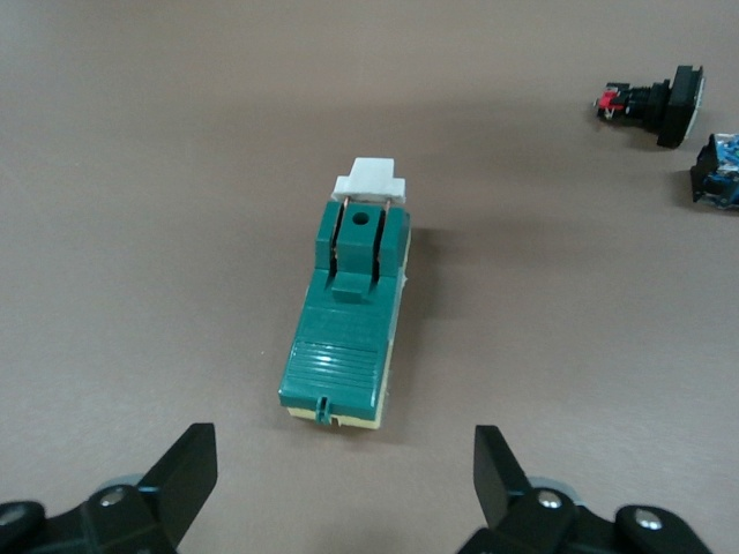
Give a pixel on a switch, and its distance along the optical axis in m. 346,312, 0.22 meters
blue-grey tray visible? No
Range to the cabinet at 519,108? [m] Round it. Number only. Not in view
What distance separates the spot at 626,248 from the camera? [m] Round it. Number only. 0.27
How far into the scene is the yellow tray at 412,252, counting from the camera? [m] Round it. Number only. No yellow tray in this image
